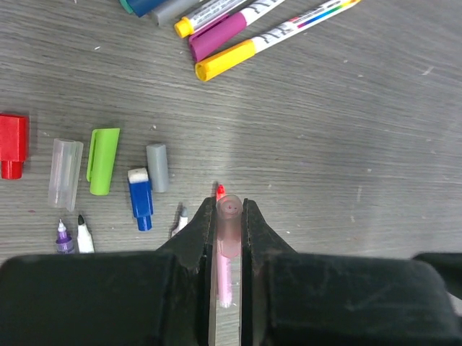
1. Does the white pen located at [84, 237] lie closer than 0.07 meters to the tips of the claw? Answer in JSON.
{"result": false}
